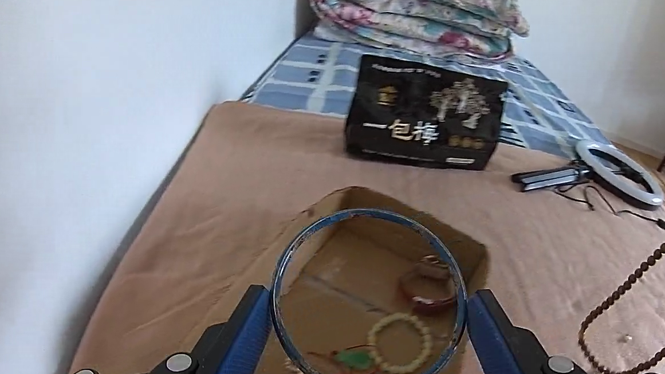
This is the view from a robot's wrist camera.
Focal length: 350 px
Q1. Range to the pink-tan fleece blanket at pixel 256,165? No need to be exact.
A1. 47 centimeters.

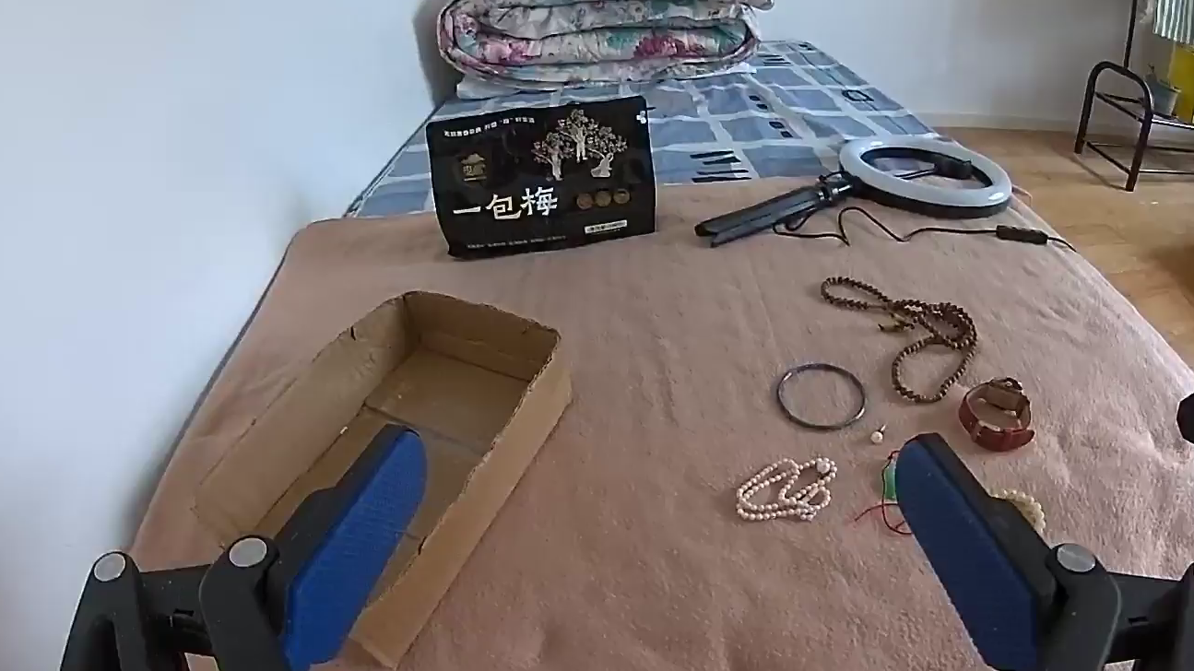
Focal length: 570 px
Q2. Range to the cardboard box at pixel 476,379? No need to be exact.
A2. 44 centimeters.

